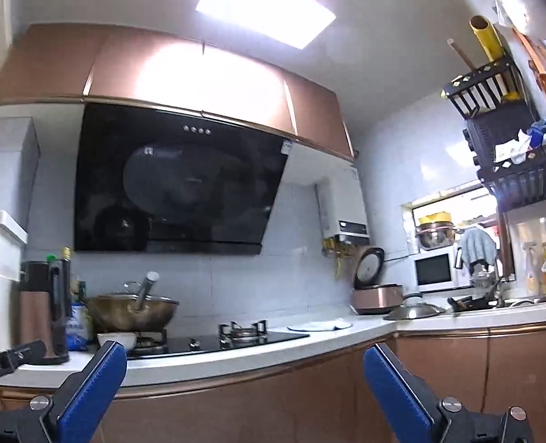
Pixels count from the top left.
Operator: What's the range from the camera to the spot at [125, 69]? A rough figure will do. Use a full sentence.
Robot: The estimated depth of the spot at [125, 69] from the camera is 0.88 m.
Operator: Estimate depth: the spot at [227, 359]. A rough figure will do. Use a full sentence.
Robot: In camera coordinates, the spot at [227, 359] has a depth of 0.65 m.
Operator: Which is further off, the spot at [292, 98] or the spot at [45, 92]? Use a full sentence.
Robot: Of the two, the spot at [292, 98] and the spot at [45, 92], the farther is the spot at [292, 98].
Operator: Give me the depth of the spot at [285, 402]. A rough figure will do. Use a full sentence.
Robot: The spot at [285, 402] appears at a camera distance of 0.71 m.
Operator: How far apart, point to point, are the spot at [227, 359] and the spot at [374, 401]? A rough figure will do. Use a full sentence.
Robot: Measured in 3D, the distance from the spot at [227, 359] to the spot at [374, 401] is 0.73 m.
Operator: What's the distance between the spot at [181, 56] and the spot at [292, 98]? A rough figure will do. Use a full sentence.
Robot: The vector from the spot at [181, 56] to the spot at [292, 98] has a length of 0.60 m.
